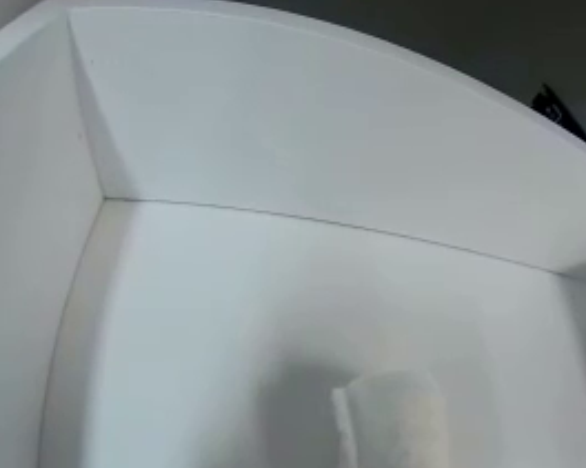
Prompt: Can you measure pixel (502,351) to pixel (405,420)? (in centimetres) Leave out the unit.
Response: 7.0

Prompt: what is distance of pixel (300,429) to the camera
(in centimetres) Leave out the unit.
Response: 9.6

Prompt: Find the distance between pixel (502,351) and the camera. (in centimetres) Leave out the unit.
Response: 12.1

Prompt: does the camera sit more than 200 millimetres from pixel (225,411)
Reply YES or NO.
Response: NO.

